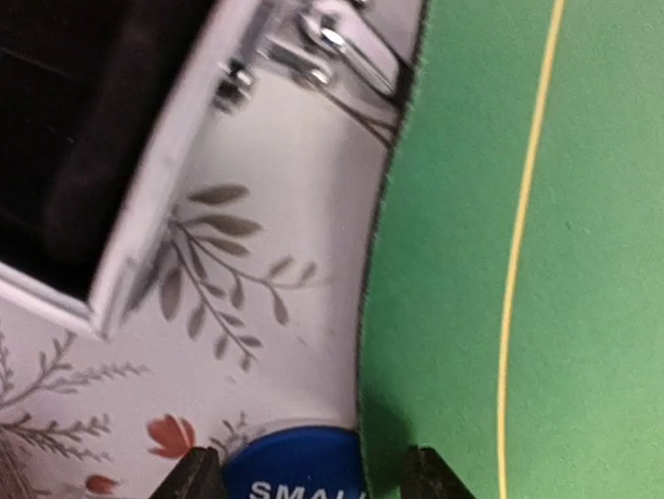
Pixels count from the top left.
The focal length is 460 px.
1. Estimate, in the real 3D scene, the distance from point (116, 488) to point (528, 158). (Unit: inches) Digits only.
4.9
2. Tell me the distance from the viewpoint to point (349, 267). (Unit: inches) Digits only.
3.8
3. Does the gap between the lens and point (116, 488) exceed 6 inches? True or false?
false
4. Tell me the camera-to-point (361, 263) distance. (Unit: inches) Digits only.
3.8
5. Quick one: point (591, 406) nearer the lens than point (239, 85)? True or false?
false
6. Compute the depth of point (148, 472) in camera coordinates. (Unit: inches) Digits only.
3.7
